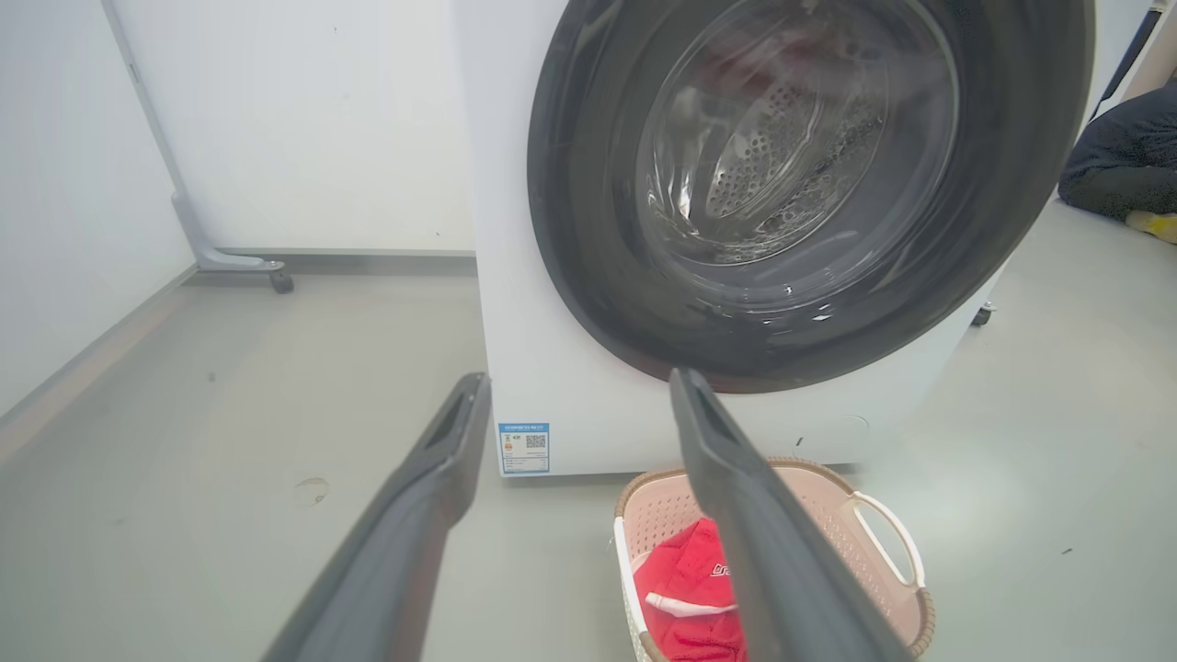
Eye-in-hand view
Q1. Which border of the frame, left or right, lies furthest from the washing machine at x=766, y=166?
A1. left

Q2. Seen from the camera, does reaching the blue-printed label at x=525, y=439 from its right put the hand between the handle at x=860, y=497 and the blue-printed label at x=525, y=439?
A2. yes

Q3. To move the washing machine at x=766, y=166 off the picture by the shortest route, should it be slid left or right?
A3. right

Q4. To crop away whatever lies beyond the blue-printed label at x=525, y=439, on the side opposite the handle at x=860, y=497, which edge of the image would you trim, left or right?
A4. left

